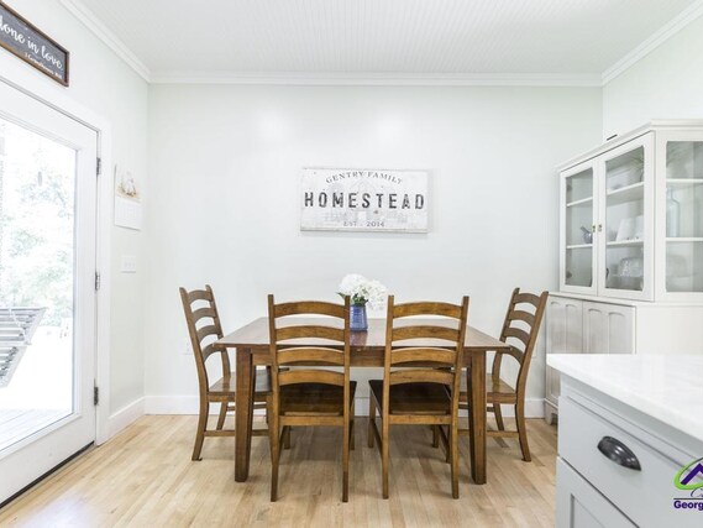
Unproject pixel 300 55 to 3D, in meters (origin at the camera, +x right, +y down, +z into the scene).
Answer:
(-0.37, -1.53, 2.93)

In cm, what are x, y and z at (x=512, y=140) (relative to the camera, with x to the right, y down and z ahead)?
(130, -100, 322)

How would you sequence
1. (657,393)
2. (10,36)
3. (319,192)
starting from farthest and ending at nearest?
(319,192) → (10,36) → (657,393)

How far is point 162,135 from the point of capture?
323 cm

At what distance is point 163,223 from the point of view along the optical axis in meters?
3.23

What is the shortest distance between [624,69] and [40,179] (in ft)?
12.9

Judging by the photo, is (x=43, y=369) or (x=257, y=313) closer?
(x=43, y=369)

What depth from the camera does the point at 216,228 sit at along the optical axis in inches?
127

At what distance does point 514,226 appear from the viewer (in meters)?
3.21

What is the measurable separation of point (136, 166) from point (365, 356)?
234cm

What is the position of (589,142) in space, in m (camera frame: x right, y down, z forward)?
(1.92, -0.97, 3.21)

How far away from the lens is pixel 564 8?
2384 mm

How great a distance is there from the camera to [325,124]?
127 inches

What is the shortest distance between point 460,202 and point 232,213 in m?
1.84

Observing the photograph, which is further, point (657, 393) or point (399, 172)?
point (399, 172)

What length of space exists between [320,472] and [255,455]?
1.55 feet

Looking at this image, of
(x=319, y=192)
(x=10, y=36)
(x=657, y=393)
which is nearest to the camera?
(x=657, y=393)

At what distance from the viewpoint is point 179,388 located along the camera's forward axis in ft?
10.6

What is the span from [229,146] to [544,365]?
10.1 ft

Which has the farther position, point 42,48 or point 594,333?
point 594,333

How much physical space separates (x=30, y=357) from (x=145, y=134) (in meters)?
1.89

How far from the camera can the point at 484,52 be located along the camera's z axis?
2882 millimetres

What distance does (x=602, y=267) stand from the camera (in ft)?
8.52
